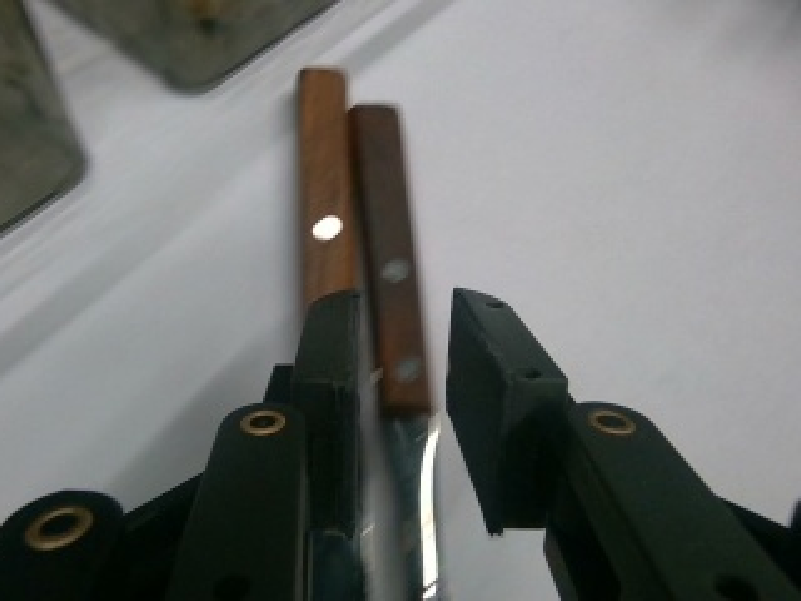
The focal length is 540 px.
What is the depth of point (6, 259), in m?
0.14
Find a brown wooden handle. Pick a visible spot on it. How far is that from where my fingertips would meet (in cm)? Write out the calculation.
Where the fingertips would meet: pixel (404, 331), depth ≈ 11.2 cm
Brown wooden handle: pixel (376, 118), depth ≈ 16.2 cm
Ahead = object depth − fingertip depth = 16.2 − 11.2 = 5.0 cm
Right of the fingertips ≈ -0.4 cm
Down from the fingertips ≈ -6.1 cm
Distance = √(ahead² + right² + down²) = √(5.0² + (-0.4)² + (-6.1)²) = 7.9 cm
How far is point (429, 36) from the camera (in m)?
0.20
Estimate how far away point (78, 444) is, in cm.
11.9
